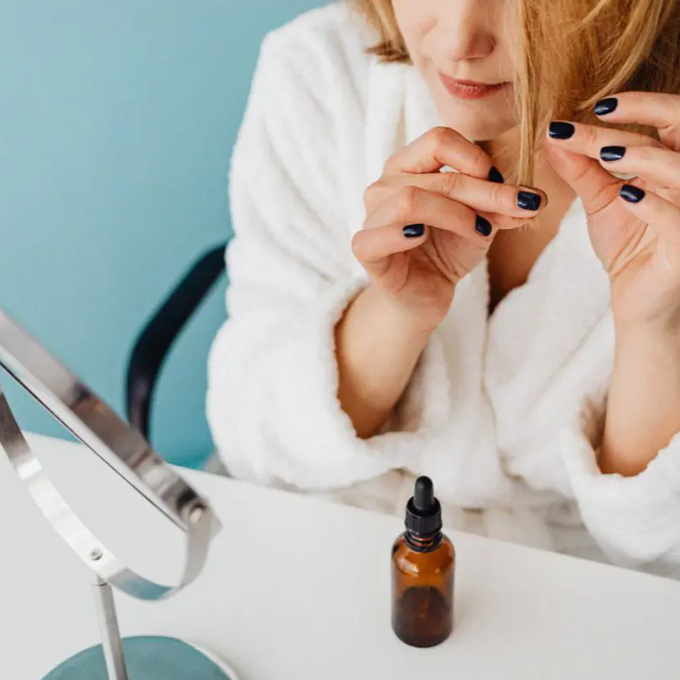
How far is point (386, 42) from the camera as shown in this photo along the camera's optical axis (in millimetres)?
822

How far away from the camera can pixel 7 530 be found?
62 centimetres

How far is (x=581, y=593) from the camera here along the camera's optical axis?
1.81 ft

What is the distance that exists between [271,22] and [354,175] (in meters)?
0.29

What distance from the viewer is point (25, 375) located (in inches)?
11.5

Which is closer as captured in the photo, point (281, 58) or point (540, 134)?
point (540, 134)

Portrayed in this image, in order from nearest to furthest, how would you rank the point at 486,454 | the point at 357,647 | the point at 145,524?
the point at 357,647 < the point at 145,524 < the point at 486,454

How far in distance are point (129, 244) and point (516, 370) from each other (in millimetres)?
649

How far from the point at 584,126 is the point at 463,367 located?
0.96 ft

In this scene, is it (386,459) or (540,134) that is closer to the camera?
(540,134)

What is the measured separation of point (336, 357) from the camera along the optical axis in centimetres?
76

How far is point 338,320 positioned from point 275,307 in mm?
93

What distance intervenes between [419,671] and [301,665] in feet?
0.25

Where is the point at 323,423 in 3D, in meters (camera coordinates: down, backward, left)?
(0.08, -0.71, 0.02)

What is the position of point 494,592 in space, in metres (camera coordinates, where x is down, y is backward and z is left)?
(0.18, -0.56, -0.11)

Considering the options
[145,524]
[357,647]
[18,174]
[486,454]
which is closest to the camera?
[357,647]

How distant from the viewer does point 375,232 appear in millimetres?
603

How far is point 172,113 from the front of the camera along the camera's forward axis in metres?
1.06

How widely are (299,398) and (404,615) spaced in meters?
0.25

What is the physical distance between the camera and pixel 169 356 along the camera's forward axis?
125 centimetres

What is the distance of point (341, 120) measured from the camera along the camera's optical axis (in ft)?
2.74

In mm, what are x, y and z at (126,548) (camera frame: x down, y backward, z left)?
(161, -606, 165)
